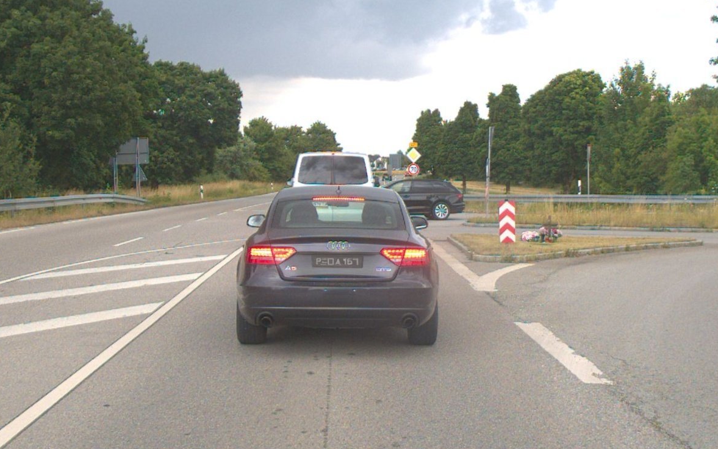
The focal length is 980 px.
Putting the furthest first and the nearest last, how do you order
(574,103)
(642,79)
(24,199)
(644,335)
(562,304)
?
(574,103), (642,79), (24,199), (562,304), (644,335)

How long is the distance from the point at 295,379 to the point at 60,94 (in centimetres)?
3656

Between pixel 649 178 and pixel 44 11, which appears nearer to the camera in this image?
pixel 44 11

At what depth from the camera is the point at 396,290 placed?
802 cm

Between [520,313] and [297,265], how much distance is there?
3.89 metres

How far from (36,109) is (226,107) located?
3515 centimetres

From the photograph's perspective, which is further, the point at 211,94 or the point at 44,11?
the point at 211,94

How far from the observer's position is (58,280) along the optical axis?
1416cm

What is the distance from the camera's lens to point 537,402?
264 inches

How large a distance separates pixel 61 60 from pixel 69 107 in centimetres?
191

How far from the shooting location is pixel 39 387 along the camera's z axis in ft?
23.7

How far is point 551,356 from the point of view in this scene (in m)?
8.49

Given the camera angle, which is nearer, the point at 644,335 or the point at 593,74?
the point at 644,335

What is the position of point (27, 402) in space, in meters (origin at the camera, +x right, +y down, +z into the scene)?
(-2.24, 1.14, 6.72)

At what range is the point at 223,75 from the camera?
261 ft

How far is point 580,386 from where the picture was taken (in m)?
7.26

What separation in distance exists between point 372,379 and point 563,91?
216 feet

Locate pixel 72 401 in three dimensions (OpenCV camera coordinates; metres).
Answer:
(-1.94, 1.14, 6.76)

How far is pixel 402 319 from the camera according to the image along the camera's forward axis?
8.10 m

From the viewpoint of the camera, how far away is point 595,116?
69.4 metres

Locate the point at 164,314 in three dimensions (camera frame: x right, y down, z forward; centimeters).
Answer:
(-213, 94, 1086)

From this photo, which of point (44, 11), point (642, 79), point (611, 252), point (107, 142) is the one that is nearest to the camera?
point (611, 252)

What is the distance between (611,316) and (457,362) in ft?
11.1
